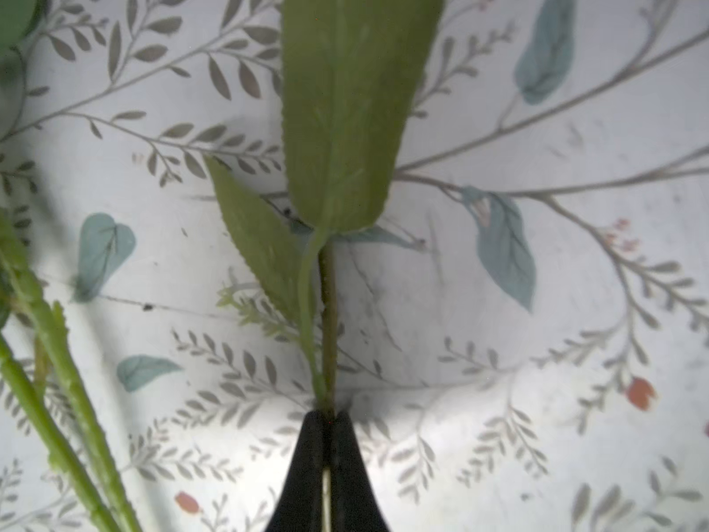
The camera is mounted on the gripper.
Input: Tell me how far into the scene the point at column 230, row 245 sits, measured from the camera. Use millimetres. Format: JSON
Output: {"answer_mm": 92}
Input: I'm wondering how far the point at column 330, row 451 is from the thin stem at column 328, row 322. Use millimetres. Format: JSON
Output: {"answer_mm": 34}
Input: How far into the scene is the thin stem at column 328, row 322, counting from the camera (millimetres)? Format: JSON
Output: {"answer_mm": 96}
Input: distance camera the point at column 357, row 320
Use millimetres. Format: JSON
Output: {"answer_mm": 97}
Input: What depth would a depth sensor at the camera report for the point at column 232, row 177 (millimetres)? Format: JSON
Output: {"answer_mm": 89}
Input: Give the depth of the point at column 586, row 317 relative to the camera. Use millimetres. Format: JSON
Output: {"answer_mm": 99}
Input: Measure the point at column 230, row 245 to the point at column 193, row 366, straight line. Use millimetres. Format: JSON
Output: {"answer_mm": 41}
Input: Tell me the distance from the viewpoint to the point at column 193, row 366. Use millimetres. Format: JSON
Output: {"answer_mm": 97}
